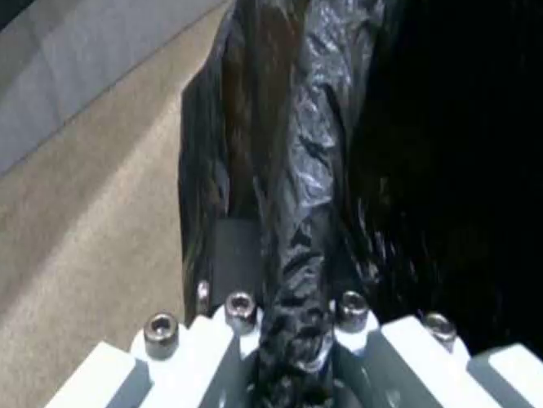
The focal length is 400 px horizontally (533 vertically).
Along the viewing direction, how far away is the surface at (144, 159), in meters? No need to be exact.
In this image, the depth of the surface at (144, 159) is roughly 0.54 m.

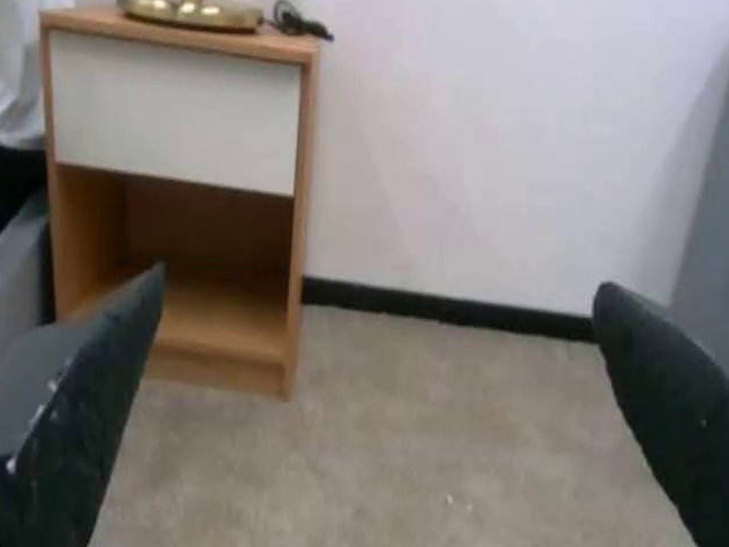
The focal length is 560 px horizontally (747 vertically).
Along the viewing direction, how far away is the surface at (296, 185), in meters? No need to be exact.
In this image, the depth of the surface at (296, 185) is roughly 0.86 m.

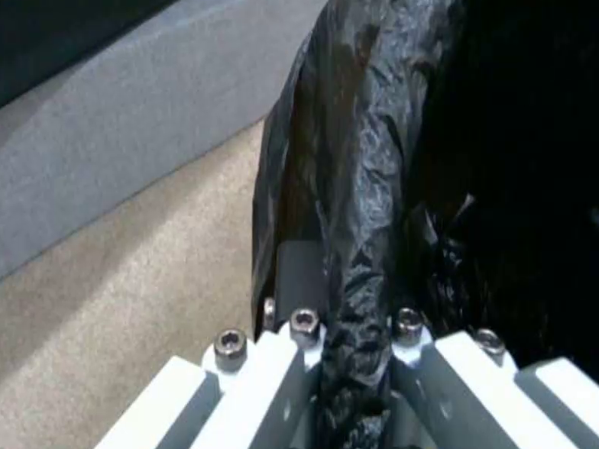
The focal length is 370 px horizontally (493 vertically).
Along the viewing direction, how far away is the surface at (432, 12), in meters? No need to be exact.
In this image, the depth of the surface at (432, 12) is roughly 0.11 m.

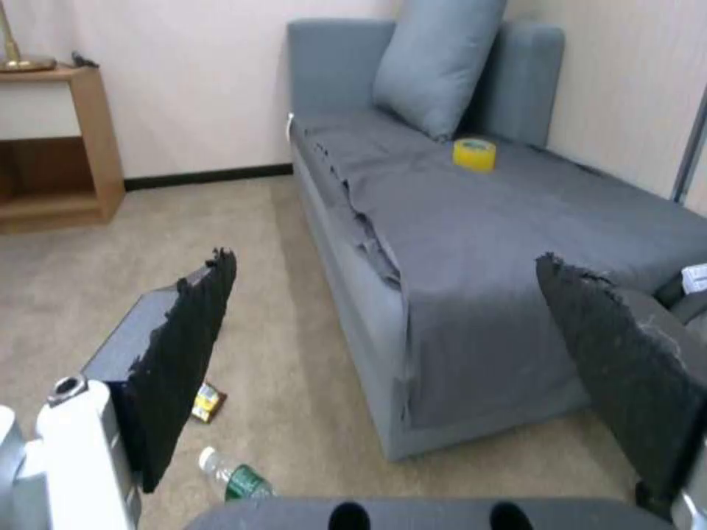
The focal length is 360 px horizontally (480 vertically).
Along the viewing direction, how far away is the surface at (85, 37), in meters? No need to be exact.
In this image, the depth of the surface at (85, 37) is roughly 1.53 m.

